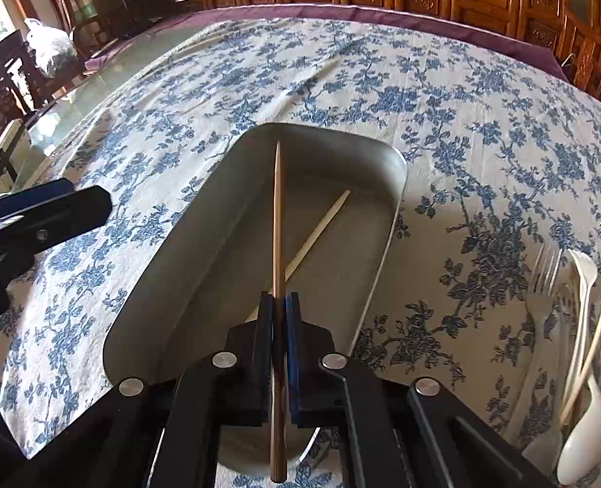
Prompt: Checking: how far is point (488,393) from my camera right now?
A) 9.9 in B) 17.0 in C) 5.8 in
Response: C

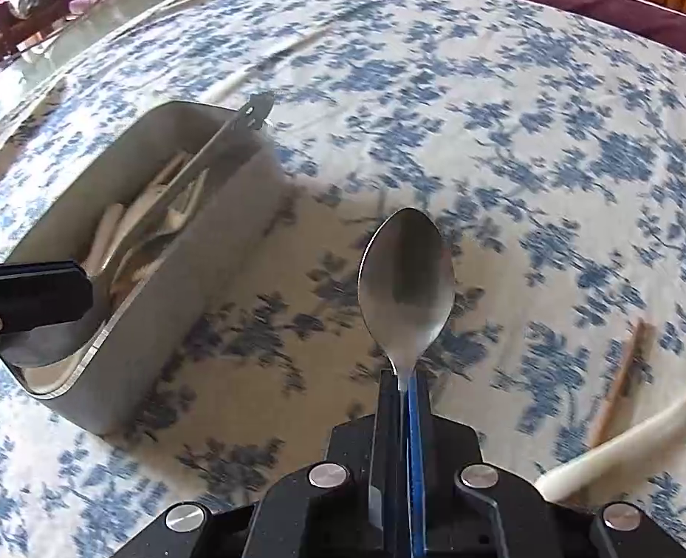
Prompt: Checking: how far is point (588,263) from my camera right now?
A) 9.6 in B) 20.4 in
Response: A

